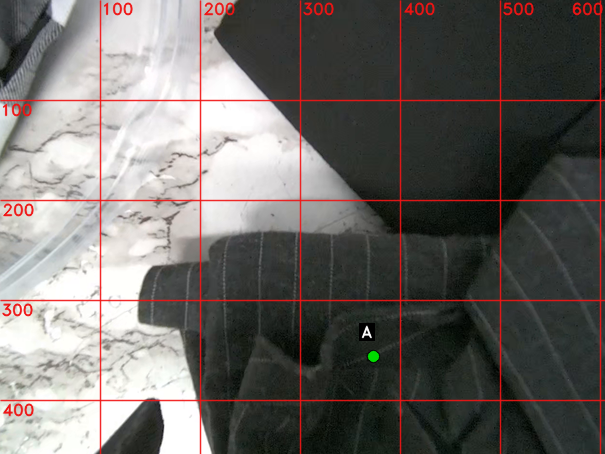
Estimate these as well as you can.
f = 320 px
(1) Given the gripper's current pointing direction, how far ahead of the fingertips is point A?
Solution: 1.2 centimeters
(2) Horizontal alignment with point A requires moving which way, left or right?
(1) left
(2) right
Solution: 2
